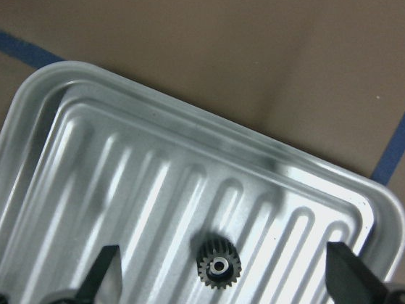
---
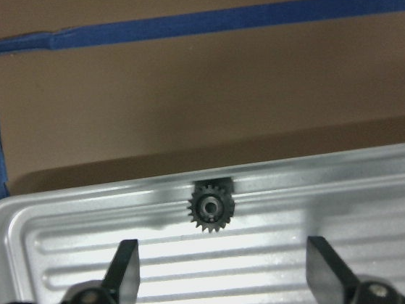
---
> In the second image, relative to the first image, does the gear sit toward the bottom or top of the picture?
top
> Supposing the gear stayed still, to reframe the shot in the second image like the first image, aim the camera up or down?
up
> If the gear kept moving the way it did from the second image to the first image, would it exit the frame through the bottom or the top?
the bottom
